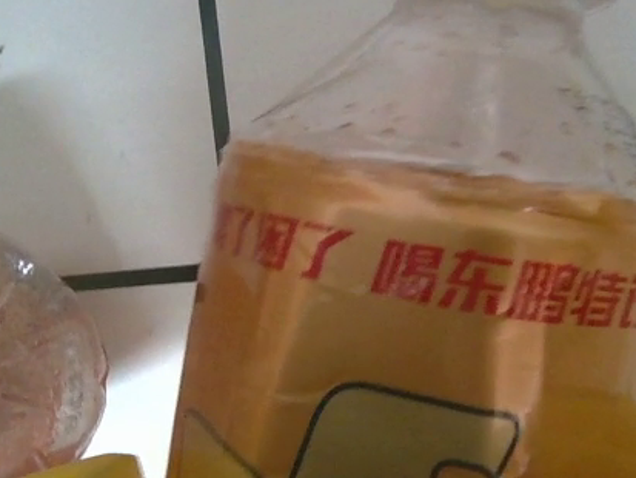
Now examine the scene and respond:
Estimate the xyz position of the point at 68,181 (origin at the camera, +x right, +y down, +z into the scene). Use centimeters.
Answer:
(-5.8, -1.3, 14.8)

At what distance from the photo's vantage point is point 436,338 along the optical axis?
0.06 meters

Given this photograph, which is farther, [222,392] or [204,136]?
[204,136]

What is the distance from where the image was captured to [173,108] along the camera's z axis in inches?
5.41

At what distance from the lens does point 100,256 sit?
147 mm

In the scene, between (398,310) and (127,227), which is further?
(127,227)

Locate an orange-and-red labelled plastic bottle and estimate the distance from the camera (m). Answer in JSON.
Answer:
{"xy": [448, 346], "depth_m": 0.064}

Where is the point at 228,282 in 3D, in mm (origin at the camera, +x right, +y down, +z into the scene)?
(-10, 5, 70)

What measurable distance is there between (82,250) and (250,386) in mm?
95

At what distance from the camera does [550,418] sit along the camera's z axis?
0.06 metres

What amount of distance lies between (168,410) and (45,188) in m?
0.06

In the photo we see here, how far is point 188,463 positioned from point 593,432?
47mm

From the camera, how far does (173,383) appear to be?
142mm

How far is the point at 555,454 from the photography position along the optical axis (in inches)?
2.50

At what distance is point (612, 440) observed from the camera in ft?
0.22

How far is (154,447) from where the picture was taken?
0.14 meters

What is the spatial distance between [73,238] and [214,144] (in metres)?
0.04
